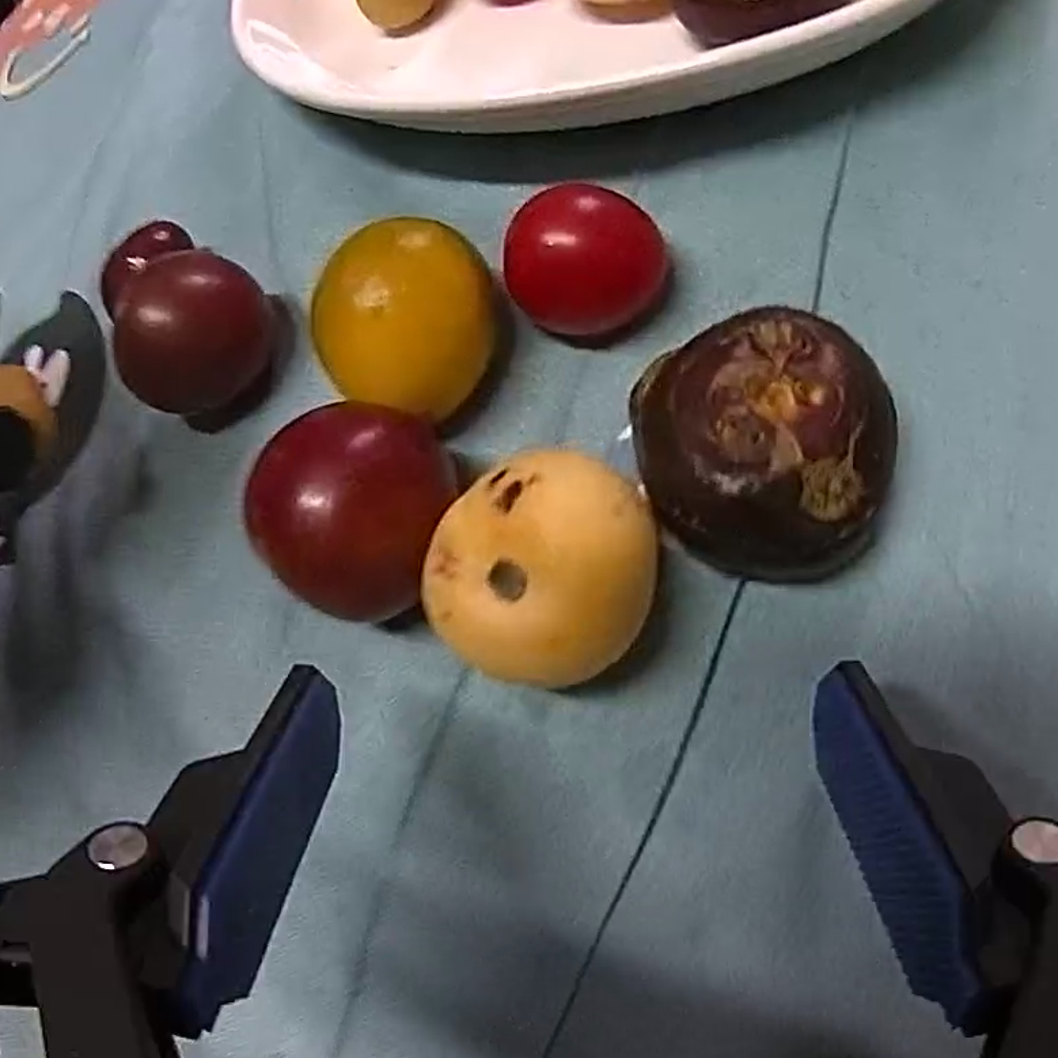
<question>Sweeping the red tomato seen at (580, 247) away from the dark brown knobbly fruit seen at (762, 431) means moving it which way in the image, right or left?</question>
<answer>left</answer>
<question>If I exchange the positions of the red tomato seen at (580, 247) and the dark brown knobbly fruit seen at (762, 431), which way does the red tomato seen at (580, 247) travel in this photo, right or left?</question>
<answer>right</answer>
